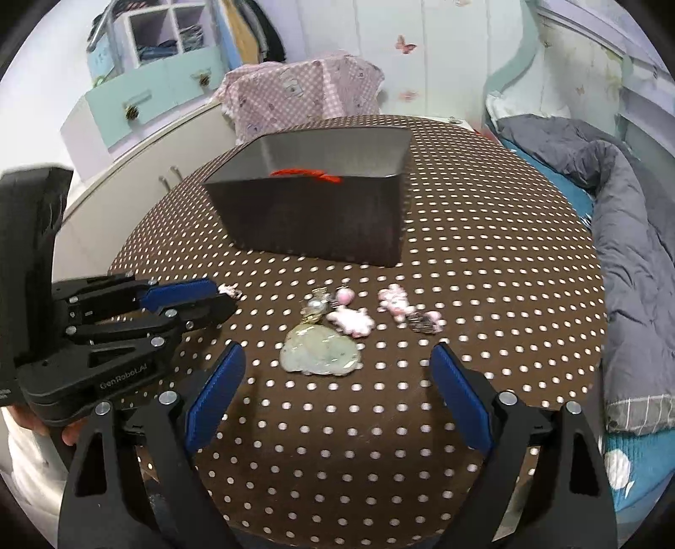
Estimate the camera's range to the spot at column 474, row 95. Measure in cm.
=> The spot at column 474, row 95 sits about 112.7 cm away.
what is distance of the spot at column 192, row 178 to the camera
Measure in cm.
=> Its depth is about 35.6 cm.
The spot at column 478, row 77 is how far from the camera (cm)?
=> About 102.9 cm.
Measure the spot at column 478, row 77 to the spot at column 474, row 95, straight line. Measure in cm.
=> My estimate is 12.5 cm.
